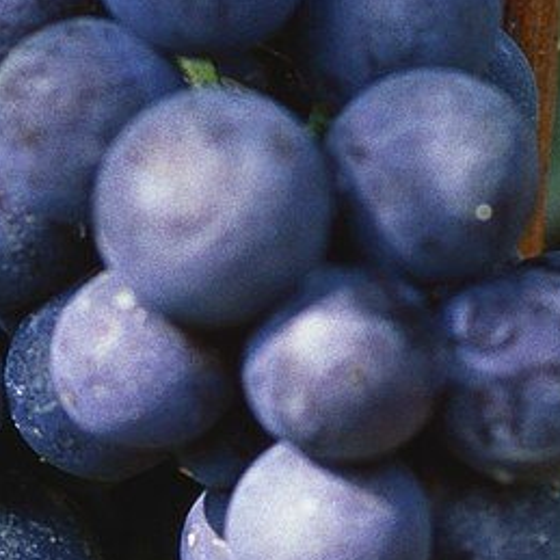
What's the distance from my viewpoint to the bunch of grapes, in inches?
The depth of the bunch of grapes is 9.9 inches.
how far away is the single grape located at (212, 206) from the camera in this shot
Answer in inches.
The z-distance from the camera to the single grape located at (212, 206) is 8.5 inches.
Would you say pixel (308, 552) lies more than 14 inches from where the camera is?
no
